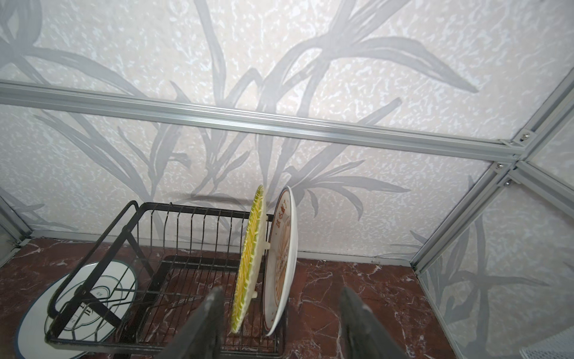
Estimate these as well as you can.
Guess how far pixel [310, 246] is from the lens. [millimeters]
640 millimeters
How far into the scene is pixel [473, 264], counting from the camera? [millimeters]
502 millimeters
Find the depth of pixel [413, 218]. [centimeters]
56.4 centimeters
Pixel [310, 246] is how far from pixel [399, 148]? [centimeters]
38.0 centimeters
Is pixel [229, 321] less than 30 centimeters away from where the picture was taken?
no
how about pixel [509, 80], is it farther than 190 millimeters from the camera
yes
